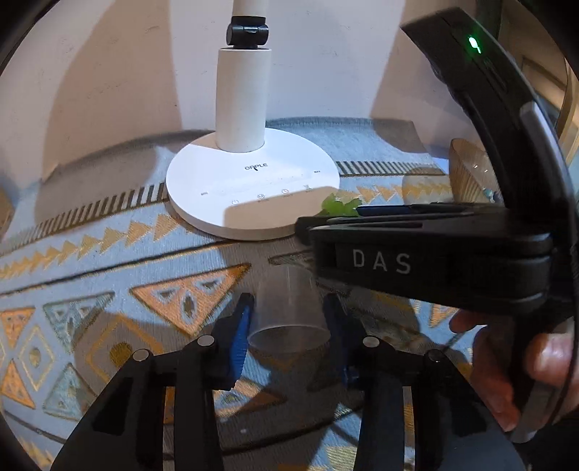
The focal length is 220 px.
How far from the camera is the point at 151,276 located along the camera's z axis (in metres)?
0.13

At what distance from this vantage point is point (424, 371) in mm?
58

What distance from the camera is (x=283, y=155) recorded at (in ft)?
0.66

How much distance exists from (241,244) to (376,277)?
0.11m

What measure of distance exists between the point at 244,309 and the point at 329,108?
0.28m

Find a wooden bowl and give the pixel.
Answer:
[470, 170]

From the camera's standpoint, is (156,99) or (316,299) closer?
(316,299)

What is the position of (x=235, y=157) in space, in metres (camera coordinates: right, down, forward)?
(-0.048, -0.077, 0.189)

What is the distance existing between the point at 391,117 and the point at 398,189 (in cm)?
16.9

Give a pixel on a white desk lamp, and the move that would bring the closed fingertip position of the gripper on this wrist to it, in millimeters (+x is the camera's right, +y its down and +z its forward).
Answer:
[246,109], offset (-35, -149, 34)

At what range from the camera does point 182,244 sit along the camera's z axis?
147 millimetres

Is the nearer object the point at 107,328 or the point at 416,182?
the point at 107,328

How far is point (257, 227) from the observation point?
0.474 feet

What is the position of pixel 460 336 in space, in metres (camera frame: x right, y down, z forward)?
(0.139, 0.075, 0.126)

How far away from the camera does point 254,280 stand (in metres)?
0.14

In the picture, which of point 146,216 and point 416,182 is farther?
point 416,182

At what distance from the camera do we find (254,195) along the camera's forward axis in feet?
0.53

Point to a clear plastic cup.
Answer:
(290, 308)

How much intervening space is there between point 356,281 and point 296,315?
36 millimetres

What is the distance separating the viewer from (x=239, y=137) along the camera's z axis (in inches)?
7.27
